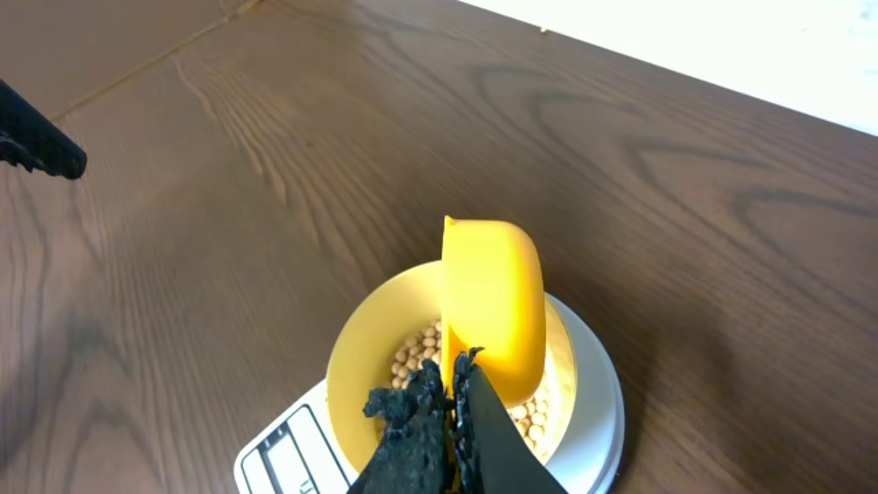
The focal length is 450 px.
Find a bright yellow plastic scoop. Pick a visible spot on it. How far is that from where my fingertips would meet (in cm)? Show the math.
Where the fingertips would meet: pixel (433, 408), depth ≈ 9.5 cm
Bright yellow plastic scoop: pixel (491, 301), depth ≈ 12.4 cm
Ahead = object depth - fingertip depth = 12.4 - 9.5 = 2.9 cm
Right of the fingertips ≈ 1.6 cm
Down from the fingertips ≈ -1.9 cm
Distance = √(ahead² + right² + down²) = √(2.9² + 1.6² + (-1.9)²) = 3.8 cm
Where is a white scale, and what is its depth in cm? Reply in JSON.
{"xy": [291, 461], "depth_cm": 26.4}
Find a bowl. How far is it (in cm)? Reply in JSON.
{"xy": [401, 308], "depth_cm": 25.2}
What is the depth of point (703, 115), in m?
0.370
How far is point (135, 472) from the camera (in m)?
0.304
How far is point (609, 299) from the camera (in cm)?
29.4
